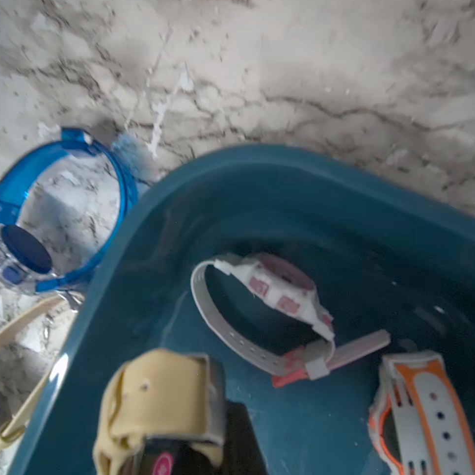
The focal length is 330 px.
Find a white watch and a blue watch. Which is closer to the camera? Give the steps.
White watch: at (272, 278), depth: about 12.8 cm
Blue watch: at (13, 253), depth: about 15.1 cm
Comparison: 12.8 < 15.1
Closer: white watch
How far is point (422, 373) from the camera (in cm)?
11.8
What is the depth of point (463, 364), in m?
0.139
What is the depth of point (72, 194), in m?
0.182
